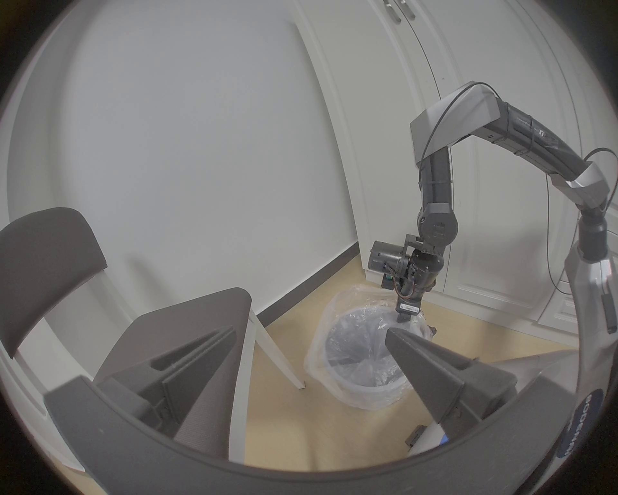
depth of the surface at (x=311, y=233) (centimetres) ... 85.0
distance between the surface at (x=179, y=190) and the surface at (x=311, y=233) (centimetres) ... 60.9
the surface at (x=179, y=190)-to-surface at (x=327, y=159) depth gap (centimetres) ... 36.5
distance camera to the surface at (x=376, y=160) (centimetres) ... 51.4
viewer distance to the surface at (x=274, y=157) (centimetres) ... 65.6
